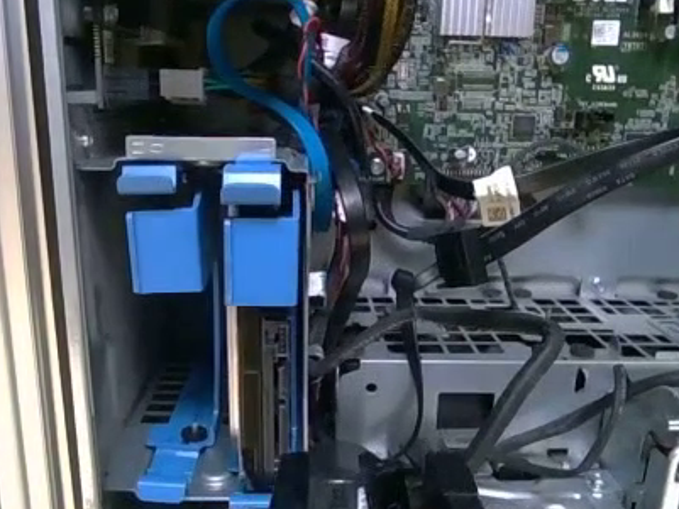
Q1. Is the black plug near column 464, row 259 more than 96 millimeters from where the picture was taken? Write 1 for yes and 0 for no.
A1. 1

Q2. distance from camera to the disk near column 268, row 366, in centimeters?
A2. 20.7 centimeters

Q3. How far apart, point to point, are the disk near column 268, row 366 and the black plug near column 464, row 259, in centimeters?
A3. 7.6 centimeters

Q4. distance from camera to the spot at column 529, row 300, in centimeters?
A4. 35.5 centimeters

